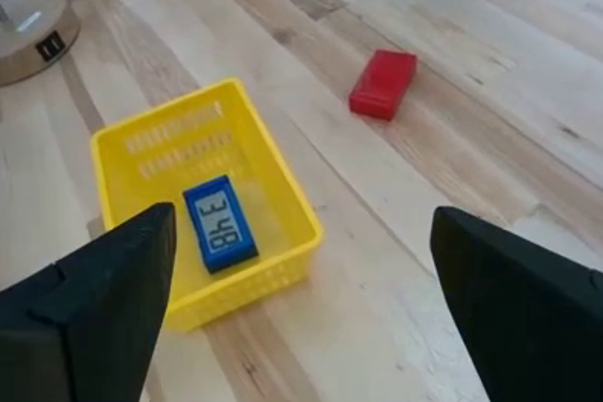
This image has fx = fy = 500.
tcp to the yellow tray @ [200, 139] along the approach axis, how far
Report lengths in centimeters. about 25.4 centimeters
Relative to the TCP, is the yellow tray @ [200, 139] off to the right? nope
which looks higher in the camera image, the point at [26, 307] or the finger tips the finger tips
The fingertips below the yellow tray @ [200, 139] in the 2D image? yep
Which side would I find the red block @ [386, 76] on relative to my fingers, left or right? right
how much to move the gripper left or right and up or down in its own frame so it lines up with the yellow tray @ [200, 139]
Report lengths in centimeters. left 5.5 centimeters, down 7.3 centimeters
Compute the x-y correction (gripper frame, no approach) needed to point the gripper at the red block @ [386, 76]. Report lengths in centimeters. right 9.0 centimeters, down 3.4 centimeters
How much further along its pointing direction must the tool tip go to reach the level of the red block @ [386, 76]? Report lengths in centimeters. about 28.9 centimeters
